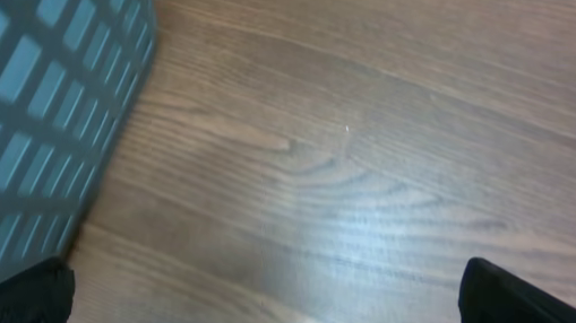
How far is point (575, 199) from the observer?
32.1 centimetres

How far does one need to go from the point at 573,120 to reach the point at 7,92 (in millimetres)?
412

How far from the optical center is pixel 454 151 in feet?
1.06

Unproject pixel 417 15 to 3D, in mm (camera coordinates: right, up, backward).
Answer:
(120, 137, -346)

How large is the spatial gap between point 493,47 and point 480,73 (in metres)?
0.03

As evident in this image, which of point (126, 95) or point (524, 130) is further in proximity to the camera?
point (524, 130)

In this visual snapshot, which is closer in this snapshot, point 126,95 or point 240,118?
point 126,95

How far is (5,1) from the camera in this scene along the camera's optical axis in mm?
120

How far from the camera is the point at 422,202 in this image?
12.24 inches

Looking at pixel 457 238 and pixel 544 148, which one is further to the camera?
pixel 544 148

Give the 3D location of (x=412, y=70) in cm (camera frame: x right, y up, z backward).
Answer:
(11.1, 8.2, -33.4)

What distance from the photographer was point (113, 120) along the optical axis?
0.833 feet

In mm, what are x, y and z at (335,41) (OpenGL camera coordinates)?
(43, 110, -335)

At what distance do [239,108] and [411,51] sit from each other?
0.17 m

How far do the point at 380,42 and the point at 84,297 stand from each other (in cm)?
32.9

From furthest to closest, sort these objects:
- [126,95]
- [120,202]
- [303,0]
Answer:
[303,0] > [120,202] > [126,95]

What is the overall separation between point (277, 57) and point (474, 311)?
0.911ft

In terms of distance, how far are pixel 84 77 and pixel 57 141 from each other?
37mm

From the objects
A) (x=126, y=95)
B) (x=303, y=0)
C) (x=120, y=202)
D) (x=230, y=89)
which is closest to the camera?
(x=126, y=95)

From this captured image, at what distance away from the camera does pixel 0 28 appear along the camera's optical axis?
0.402ft

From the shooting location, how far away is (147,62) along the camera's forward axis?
29.4cm

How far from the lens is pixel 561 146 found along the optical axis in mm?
330

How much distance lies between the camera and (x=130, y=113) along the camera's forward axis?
0.30 m
